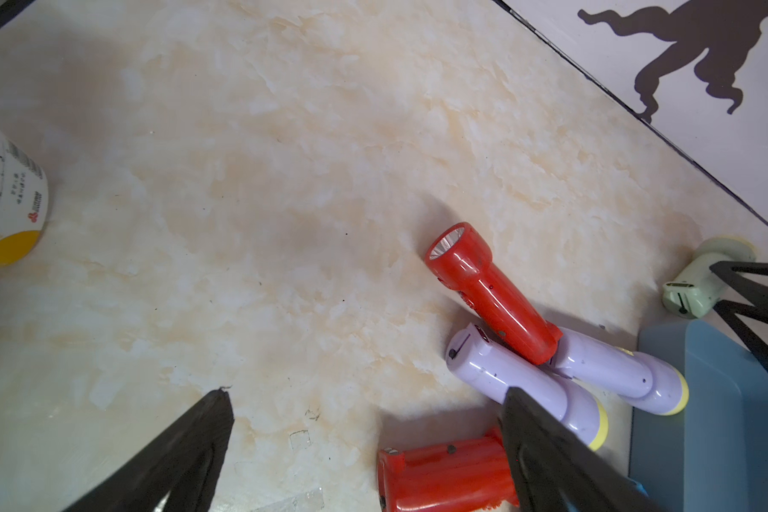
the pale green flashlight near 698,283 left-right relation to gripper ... right
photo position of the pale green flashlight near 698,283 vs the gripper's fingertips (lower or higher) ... higher
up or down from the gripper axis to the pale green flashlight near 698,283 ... down
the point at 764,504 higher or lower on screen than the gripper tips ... lower
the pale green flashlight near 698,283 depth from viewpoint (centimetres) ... 30.1
